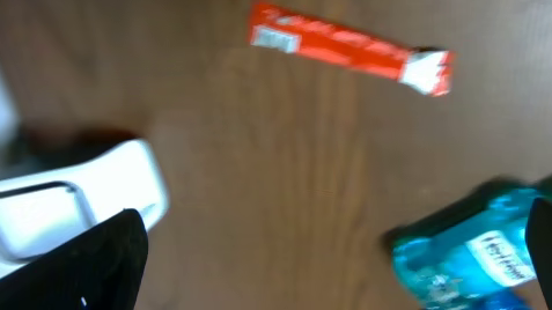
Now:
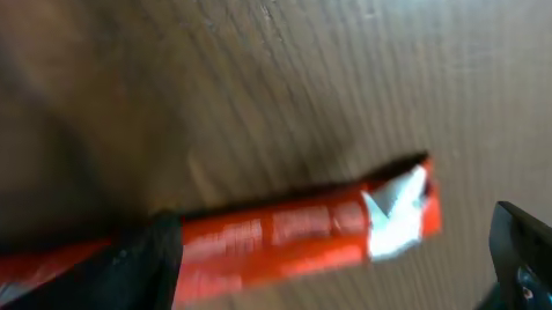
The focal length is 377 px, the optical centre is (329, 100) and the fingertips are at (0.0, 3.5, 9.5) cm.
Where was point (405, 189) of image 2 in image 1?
[431, 55]
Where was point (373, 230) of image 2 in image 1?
[407, 64]
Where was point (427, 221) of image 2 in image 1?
[441, 77]
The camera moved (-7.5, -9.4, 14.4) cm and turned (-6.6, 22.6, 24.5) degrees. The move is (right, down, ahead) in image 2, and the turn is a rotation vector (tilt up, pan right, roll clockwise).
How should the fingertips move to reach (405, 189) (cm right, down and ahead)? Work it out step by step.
Same point in image 1: (431, 55)
Lens distortion: small
Without the rotation = (431, 55) rotated by (6.6, -22.6, -24.5) degrees = (247, 5)
Parallax in y = 5 - 189 = -184 px
Pixels from centre = 5 - 100 = -95 px
Depth = (focal length * move down - pixels from centre * move ahead) / parallax = (377 * (-9.4) - (-95) * 14.4) / (-184) = (-3543.8 - (-1368)) / (-184) = -2175.8 / (-184) = 11.8 cm
Right of the camera = (x - centre x) * depth / focal length = (405 - 329) * 11.8 / 377 = 2.4 cm
Down from the camera = (y - centre y) * depth / focal length = (189 - 100) * 11.8 / 377 = 2.8 cm
From the fingertips = (right, down, depth) - fingertips = (2.4, 2.8, 11.8) - (0.0, 3.5, 9.5) = (2.4, -0.7, 2.3) cm
If I closed now, would that point be between the fingertips? no
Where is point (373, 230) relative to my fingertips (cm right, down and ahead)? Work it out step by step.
Same point in image 1: (407, 64)
Lens distortion: small
Without the rotation = (407, 64) rotated by (6.6, -22.6, -24.5) degrees = (228, 22)
Parallax in y = 22 - 230 = -208 px
Pixels from centre = 22 - 100 = -78 px
Depth = (focal length * move down - pixels from centre * move ahead) / parallax = (377 * (-9.4) - (-78) * 14.4) / (-208) = (-3543.8 - (-1123.2)) / (-208) = -2420.6 / (-208) = 11.6 cm
Right of the camera = (x - centre x) * depth / focal length = (373 - 329) * 11.6 / 377 = 1.4 cm
Down from the camera = (y - centre y) * depth / focal length = (230 - 100) * 11.6 / 377 = 4.0 cm
From the fingertips = (right, down, depth) - fingertips = (1.4, 4.0, 11.6) - (0.0, 3.5, 9.5) = (1.4, 0.5, 2.1) cm
If I closed now, would that point be between the fingertips? no
